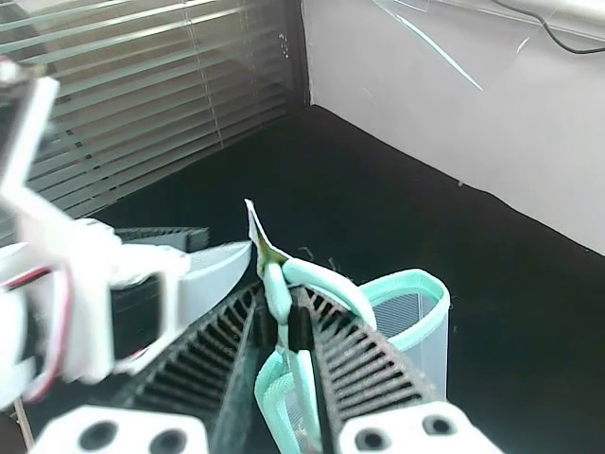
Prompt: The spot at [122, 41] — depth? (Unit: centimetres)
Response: 61.0

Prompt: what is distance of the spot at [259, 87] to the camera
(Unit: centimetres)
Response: 80.5

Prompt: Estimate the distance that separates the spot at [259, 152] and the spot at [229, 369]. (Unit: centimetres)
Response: 72.5

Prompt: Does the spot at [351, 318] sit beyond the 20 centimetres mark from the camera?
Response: No.

